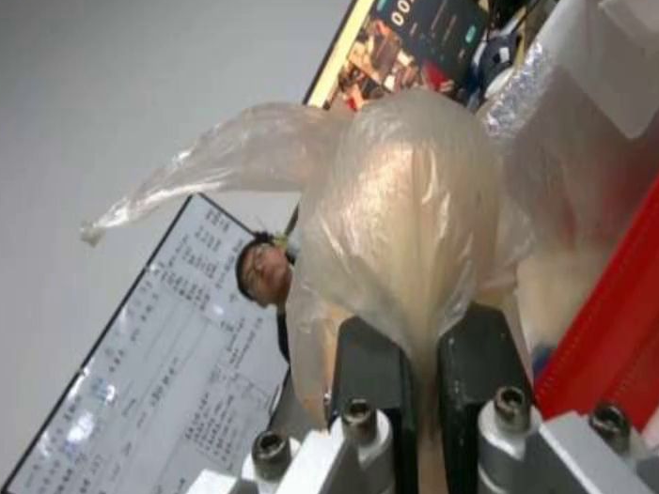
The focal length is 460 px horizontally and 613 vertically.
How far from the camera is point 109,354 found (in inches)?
89.47

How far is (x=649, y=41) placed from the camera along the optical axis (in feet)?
0.718

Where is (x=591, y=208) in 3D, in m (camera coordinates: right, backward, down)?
(0.203, -0.334, -0.022)

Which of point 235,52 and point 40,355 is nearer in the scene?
point 40,355

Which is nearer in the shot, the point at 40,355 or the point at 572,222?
the point at 572,222

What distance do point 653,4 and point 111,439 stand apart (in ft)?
7.743

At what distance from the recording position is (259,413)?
245.7 centimetres

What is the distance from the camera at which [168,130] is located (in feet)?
9.796

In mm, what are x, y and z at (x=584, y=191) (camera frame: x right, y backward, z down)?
(195, -333, -32)

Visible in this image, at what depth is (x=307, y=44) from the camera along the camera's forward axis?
12.403 ft

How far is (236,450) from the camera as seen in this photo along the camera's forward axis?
7.637ft

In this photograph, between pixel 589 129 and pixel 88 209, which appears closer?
pixel 589 129

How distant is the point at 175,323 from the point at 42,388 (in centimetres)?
60.0

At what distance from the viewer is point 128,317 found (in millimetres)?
2373

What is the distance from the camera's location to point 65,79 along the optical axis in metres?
2.874

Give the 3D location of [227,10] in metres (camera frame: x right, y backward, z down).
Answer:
(-0.752, -3.585, -1.335)

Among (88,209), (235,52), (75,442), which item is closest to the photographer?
(75,442)

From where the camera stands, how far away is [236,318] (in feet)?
8.522

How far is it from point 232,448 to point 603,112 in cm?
227.7

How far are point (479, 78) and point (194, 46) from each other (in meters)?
2.490

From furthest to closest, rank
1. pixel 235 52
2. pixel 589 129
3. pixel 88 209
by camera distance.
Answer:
pixel 235 52, pixel 88 209, pixel 589 129

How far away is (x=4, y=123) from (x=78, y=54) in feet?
1.812

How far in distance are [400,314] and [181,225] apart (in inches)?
106.96
